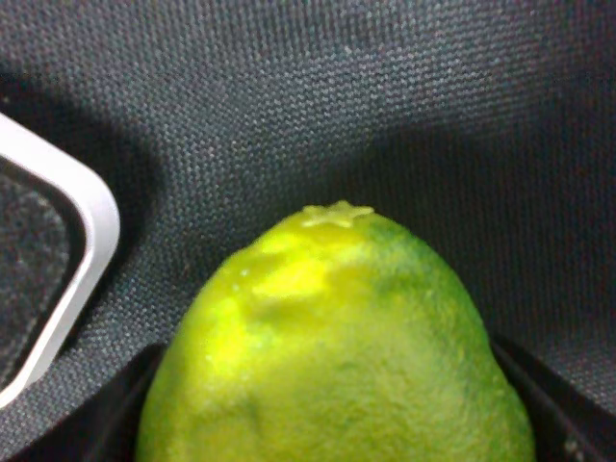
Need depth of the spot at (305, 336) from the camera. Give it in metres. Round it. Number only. 0.08
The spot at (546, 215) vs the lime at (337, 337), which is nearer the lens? lime at (337, 337)
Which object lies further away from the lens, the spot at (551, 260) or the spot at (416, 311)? spot at (551, 260)
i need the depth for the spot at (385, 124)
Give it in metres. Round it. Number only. 0.13
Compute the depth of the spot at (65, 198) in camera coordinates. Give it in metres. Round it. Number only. 0.11
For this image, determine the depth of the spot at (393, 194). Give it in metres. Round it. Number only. 0.14
